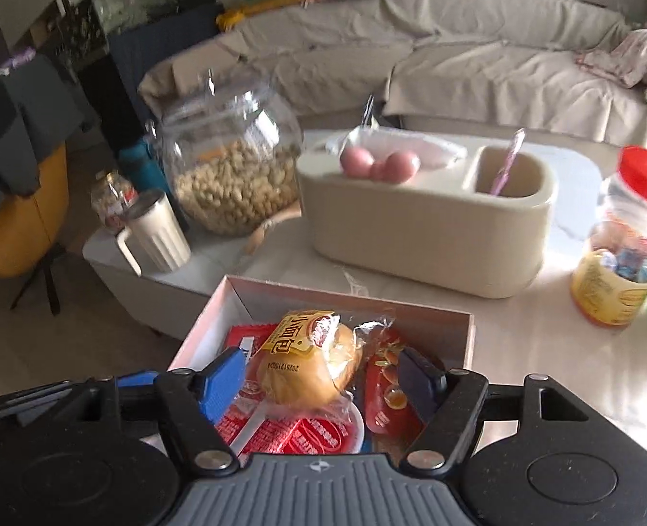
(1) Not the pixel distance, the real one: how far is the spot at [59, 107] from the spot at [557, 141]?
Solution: 72.6 in or so.
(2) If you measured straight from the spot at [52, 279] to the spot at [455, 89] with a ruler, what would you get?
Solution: 80.1 in or so.
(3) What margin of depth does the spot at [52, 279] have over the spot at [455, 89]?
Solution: My estimate is 13.0 in.
